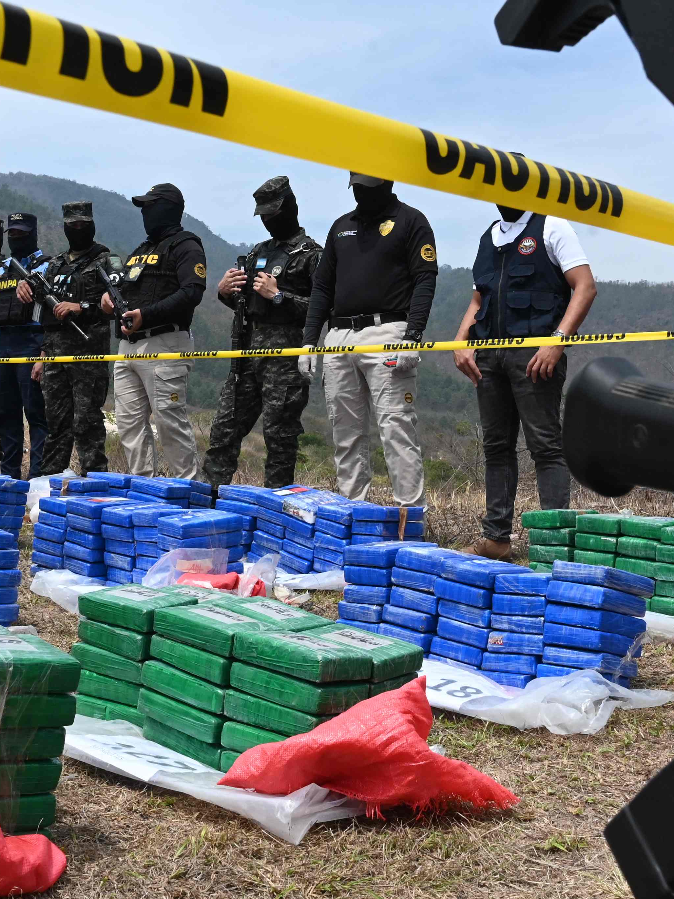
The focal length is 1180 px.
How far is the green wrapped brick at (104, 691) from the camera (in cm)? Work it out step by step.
Edges: (76, 689), (139, 689)
True size ≈ 22.5 cm
Apparent size = 139 - 76 = 63 px
Depth = focal length · true size / apparent size = 1180 · 22.5 / 63 = 421.4 cm
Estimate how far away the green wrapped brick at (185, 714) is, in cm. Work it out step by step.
Edges: (139, 699), (219, 733)
True size ≈ 28.7 cm
Apparent size = √((219 - 139)² + (733 - 699)²) = 87 px
Depth = focal length · true size / apparent size = 1180 · 28.7 / 87 = 389.3 cm
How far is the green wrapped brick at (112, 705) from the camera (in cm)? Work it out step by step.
Edges: (76, 701), (143, 714)
True size ≈ 24.3 cm
Apparent size = √((143 - 76)² + (714 - 701)²) = 68 px
Depth = focal length · true size / apparent size = 1180 · 24.3 / 68 = 421.7 cm
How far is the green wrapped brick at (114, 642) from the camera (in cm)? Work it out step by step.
Edges: (77, 631), (148, 649)
True size ≈ 26.2 cm
Apparent size = √((148 - 77)² + (649 - 631)²) = 73 px
Depth = focal length · true size / apparent size = 1180 · 26.2 / 73 = 423.5 cm
